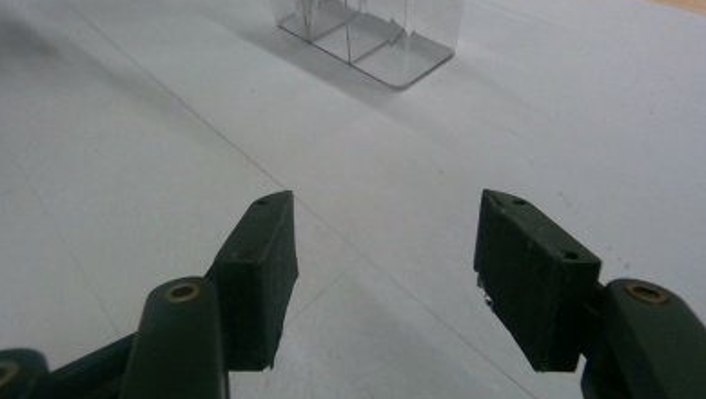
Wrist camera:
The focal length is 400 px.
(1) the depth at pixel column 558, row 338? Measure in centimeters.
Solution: Estimated at 7.2 cm.
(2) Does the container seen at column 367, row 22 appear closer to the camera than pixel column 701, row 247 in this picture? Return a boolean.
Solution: false
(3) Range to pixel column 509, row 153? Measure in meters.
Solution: Looks like 0.203 m.
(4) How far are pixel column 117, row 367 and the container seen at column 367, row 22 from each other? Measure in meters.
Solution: They're about 0.208 m apart.
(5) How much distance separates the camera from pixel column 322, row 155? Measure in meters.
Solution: The camera is 0.209 m from pixel column 322, row 155.
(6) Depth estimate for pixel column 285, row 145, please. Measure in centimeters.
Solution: Maybe 21.5 cm.
